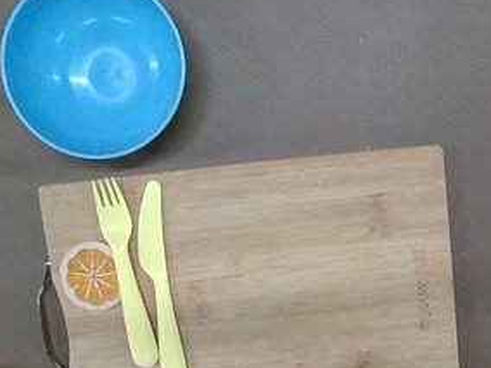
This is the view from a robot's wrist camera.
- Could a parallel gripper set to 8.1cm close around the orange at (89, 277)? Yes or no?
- Yes
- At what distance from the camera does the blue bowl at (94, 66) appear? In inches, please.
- 20.7in from the camera.
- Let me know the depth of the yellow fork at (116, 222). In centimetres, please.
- 53.8cm, roughly.
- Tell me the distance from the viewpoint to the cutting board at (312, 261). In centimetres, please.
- Around 55.3cm.
